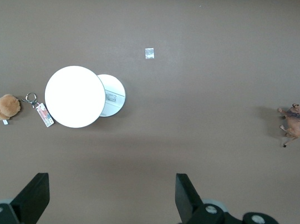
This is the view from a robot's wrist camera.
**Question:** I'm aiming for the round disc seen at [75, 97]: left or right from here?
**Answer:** Left.

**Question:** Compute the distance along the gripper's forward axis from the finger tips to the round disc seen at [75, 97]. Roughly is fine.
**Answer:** About 24 cm.

